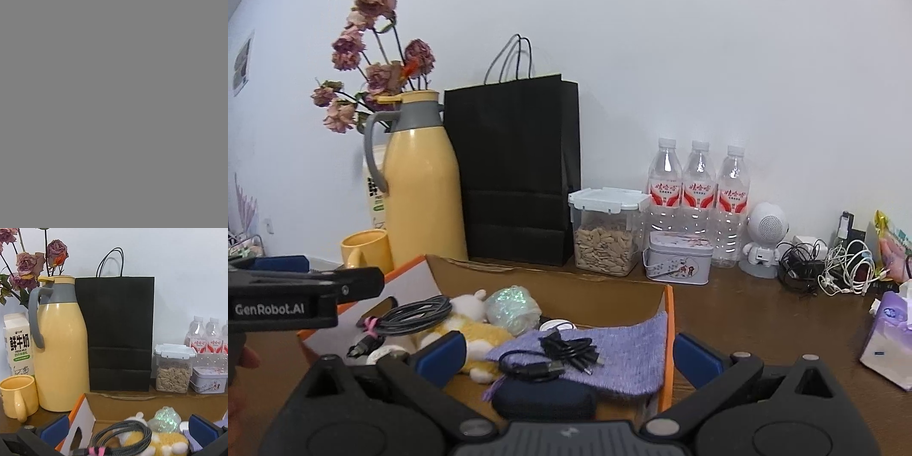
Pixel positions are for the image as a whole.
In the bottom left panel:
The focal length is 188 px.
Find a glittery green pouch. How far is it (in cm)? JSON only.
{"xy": [166, 419], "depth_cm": 31.4}
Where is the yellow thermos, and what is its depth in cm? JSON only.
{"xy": [60, 352], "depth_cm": 38.4}
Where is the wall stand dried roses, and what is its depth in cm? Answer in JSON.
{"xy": [18, 259], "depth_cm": 34.5}
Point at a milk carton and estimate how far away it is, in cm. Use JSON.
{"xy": [18, 347], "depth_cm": 45.6}
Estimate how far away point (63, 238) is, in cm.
50.7
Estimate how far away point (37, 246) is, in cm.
51.1
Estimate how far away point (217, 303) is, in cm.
58.6
